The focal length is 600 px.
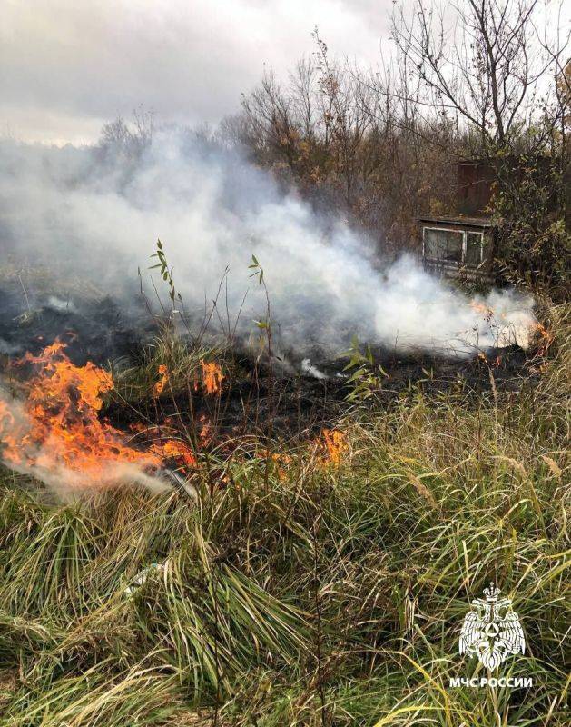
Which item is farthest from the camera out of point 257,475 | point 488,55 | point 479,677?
point 488,55

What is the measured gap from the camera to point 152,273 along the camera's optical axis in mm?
8727

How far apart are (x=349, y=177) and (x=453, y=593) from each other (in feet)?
33.8

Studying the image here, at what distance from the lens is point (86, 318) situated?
7.43 meters

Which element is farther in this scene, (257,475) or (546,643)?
(257,475)

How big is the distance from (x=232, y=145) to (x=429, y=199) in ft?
16.5

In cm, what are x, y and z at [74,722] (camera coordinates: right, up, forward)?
(-75, -127, 212)

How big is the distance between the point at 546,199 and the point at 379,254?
3430 millimetres

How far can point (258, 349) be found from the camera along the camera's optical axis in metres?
6.48

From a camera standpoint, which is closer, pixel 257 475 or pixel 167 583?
pixel 167 583

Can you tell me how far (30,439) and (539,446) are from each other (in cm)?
343

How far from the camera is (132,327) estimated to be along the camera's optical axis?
723 cm

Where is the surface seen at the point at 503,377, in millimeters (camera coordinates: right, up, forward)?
(1990, -129, 5461)

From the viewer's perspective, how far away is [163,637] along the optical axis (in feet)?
8.16

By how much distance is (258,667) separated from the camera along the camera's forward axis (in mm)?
2359

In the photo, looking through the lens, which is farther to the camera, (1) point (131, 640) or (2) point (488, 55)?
(2) point (488, 55)

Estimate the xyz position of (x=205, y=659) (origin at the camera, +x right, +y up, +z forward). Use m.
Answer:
(-0.31, -1.16, 2.35)

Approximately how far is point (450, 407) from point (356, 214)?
8085 mm

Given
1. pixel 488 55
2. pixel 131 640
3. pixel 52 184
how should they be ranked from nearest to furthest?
1. pixel 131 640
2. pixel 488 55
3. pixel 52 184

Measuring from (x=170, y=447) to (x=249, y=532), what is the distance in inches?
58.2

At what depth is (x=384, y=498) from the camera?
9.53 ft

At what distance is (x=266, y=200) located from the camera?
10500mm

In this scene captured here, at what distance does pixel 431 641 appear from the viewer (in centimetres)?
239
